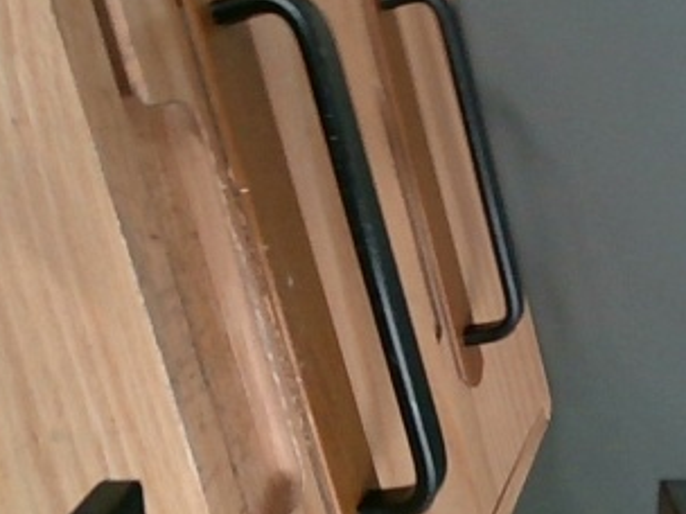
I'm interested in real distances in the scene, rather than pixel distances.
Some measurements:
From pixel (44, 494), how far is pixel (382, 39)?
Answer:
~0.229 m.
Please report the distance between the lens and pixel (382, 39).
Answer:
~0.380 m.
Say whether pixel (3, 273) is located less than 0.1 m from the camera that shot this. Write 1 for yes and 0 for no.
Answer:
0
